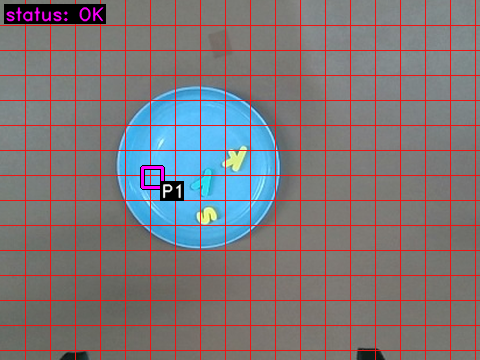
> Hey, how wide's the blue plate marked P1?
around 19.9 cm
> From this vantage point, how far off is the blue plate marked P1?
around 57.1 cm
